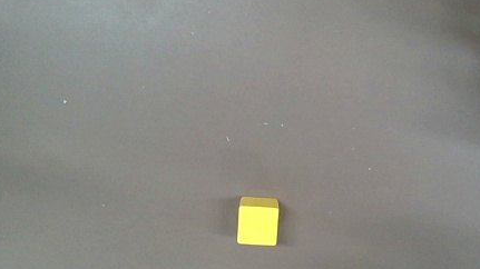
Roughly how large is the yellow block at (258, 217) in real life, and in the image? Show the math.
True span ≈ 5.9 cm
Edges: (257, 245), (259, 198)
Span in pixels = √((259 − 257)² + (245 − 198)²) = 47 px
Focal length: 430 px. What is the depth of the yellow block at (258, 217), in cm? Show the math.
Depth = focal length × true span / span in pixels = 430 × 5.9 / 47 = 54.0 cm
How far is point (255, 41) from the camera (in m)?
0.548
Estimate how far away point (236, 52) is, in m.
0.550
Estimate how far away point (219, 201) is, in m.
0.581
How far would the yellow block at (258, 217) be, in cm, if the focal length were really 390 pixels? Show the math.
Depth = focal length × true span / span in pixels = 390 × 5.9 / 47 = 49.0 cm
